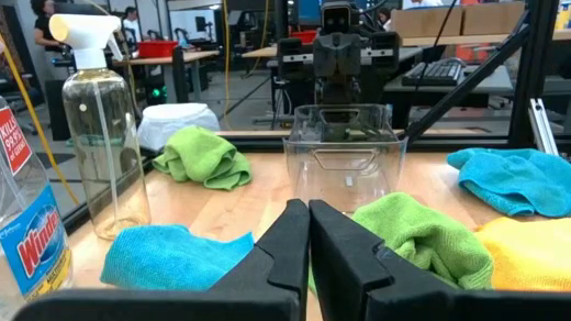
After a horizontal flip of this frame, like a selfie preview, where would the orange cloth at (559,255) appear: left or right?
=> Left
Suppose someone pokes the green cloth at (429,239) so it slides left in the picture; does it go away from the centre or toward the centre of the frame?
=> Toward the centre
